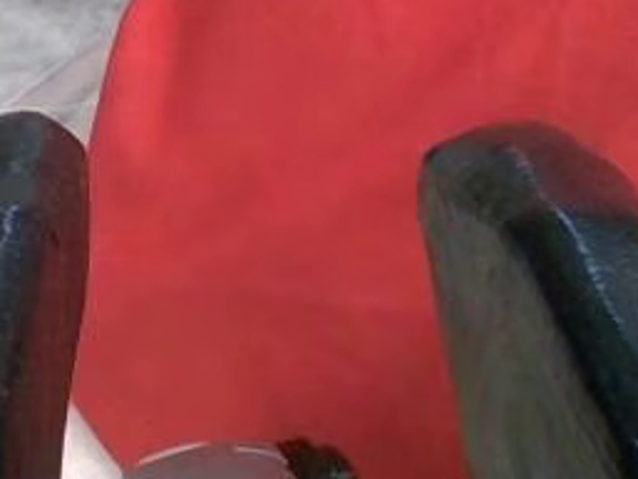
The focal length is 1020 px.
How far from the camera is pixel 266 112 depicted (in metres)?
0.37

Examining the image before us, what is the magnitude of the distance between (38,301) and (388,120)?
275 mm

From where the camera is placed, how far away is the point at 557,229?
0.08m

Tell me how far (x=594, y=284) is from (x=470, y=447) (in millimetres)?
30

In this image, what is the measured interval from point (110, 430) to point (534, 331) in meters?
0.49

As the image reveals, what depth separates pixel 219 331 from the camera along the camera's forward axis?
41.6 centimetres

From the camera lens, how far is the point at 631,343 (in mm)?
67

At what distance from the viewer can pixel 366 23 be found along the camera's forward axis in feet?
1.10

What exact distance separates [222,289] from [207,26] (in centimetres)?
10.5

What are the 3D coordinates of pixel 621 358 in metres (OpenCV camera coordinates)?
(0.018, 0.007, 0.066)

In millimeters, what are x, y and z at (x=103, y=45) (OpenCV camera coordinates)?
(-156, -139, 704)

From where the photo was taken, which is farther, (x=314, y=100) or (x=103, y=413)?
(x=103, y=413)

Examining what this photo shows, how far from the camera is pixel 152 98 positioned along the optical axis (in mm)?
413

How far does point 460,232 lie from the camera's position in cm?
9.2

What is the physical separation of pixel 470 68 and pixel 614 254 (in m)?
0.25

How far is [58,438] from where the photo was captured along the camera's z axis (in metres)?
0.08

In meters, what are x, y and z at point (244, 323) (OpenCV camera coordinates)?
(-0.030, 0.033, 0.403)

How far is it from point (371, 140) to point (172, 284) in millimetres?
129

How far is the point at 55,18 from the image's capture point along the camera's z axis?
2.335 ft
